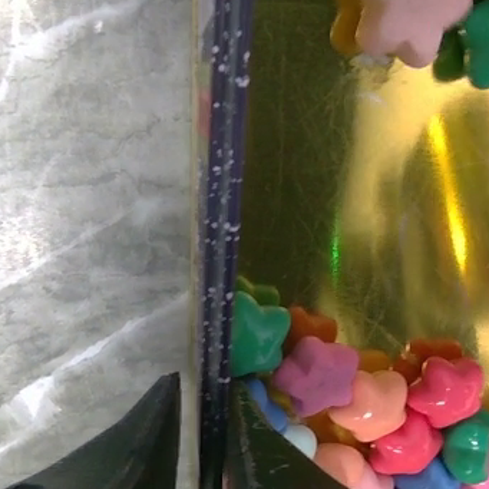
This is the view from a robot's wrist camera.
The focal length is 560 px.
I'd like to know the width of one of the candies. Report lengths in cm. Number only.
=> 2.1
